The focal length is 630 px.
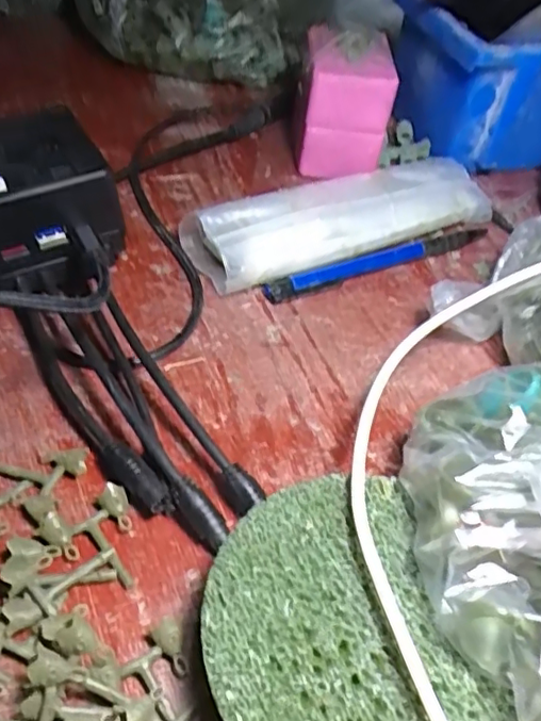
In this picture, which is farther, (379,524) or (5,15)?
(5,15)

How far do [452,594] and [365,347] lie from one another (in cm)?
14.6

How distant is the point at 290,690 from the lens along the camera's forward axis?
169 mm

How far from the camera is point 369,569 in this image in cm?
19.8

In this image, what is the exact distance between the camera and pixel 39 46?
52.7 cm

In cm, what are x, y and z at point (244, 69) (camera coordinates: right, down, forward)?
(-2.0, -20.4, 47.0)

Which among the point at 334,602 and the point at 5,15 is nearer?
the point at 334,602

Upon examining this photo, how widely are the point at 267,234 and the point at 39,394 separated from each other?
13.5cm

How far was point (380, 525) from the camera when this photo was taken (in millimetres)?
212

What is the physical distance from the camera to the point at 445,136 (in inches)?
16.70

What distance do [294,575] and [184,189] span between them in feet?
0.857

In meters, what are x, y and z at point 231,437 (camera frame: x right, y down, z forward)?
(-0.016, 0.032, 0.261)

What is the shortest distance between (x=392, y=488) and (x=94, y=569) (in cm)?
10.7

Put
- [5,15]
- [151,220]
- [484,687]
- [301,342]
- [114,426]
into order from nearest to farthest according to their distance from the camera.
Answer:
[484,687], [114,426], [301,342], [151,220], [5,15]

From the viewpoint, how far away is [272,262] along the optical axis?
321 millimetres

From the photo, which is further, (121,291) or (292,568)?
(121,291)

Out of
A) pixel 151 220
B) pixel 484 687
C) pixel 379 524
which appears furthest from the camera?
pixel 151 220

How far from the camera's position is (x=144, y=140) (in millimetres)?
416

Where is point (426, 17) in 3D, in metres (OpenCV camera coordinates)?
(0.091, -0.202, 0.406)

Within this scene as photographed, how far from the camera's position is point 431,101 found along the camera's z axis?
422mm

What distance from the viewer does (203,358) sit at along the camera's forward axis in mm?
292

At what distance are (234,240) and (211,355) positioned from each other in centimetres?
5.9

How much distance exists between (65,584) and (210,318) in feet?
0.489
